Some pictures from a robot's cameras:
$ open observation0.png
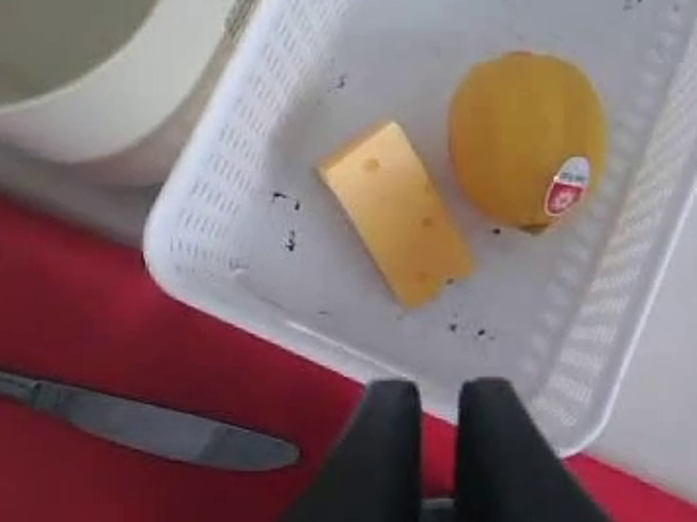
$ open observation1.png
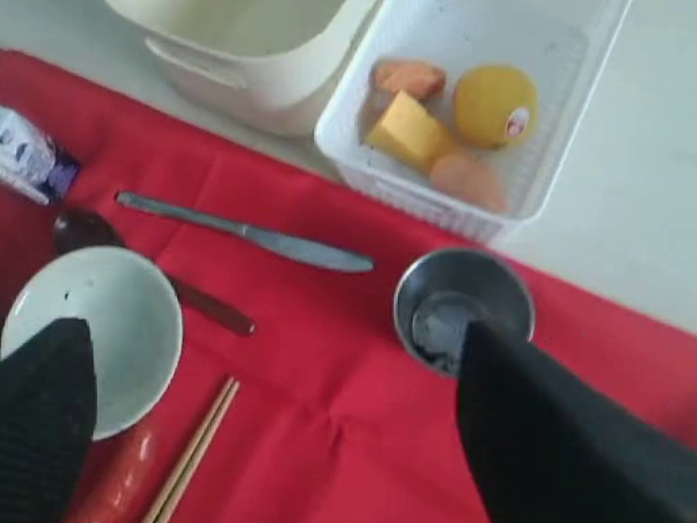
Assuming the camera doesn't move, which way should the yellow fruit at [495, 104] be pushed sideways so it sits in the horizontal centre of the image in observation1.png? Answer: left
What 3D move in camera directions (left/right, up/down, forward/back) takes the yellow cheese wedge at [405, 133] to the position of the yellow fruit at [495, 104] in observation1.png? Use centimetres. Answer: right 5.7 cm, then up 1.8 cm, then back 2.3 cm
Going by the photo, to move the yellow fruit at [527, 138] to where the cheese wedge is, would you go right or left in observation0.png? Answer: left
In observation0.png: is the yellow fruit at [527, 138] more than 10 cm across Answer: nope
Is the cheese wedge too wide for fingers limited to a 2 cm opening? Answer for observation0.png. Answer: yep
